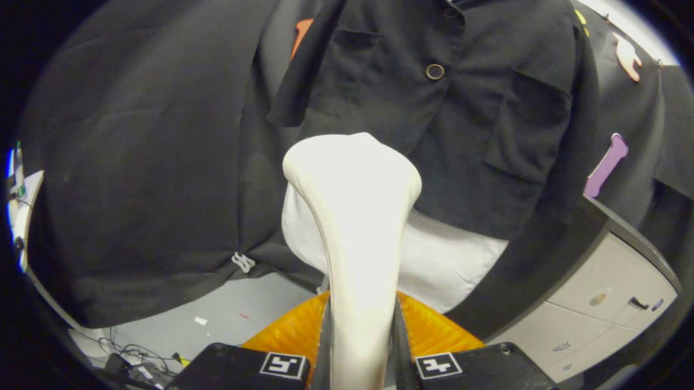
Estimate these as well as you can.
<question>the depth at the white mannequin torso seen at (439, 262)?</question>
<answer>31.3 centimeters</answer>
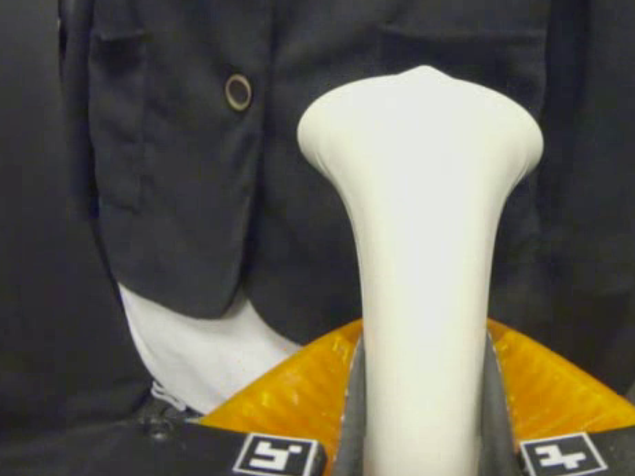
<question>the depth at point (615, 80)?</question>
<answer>20.0 centimeters</answer>
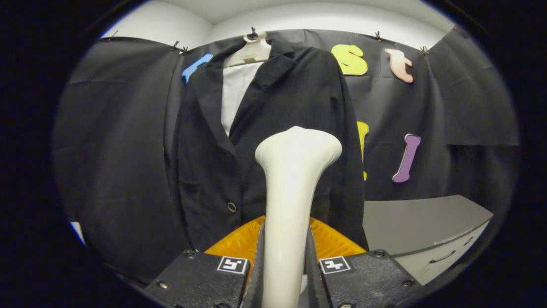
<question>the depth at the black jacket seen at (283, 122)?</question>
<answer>27.7 centimeters</answer>
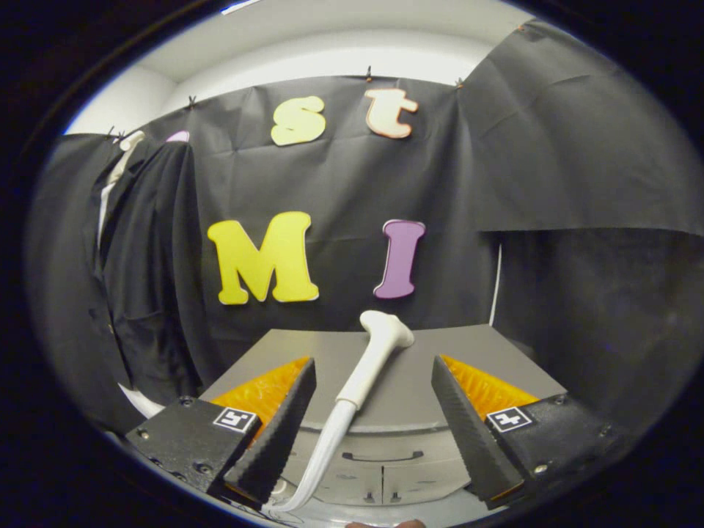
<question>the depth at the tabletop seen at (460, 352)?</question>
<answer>35.7 centimeters</answer>
